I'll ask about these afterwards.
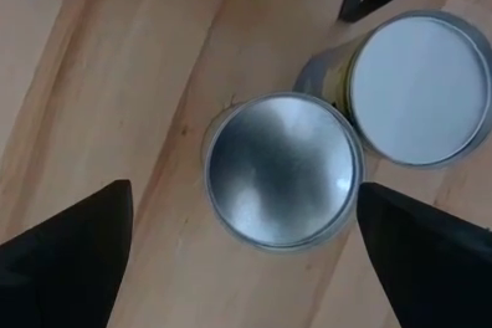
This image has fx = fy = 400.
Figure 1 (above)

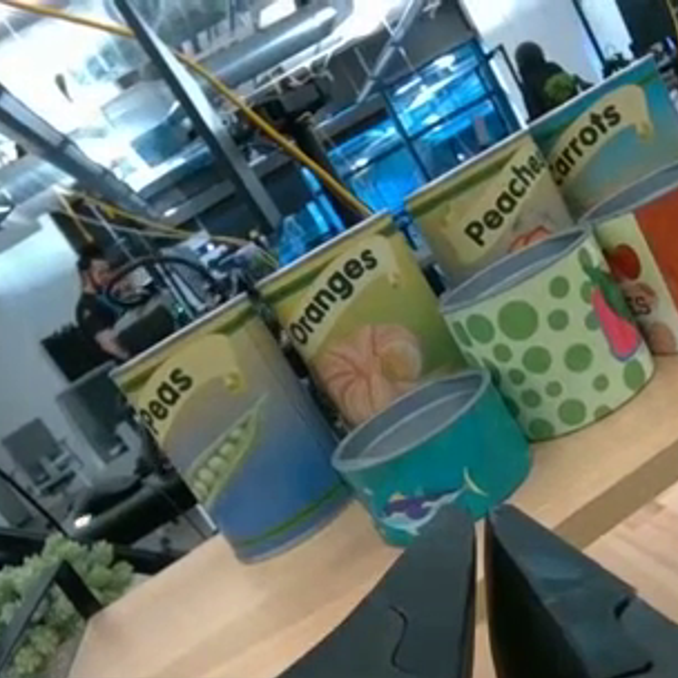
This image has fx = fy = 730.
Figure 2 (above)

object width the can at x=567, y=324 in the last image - 4.9 cm.
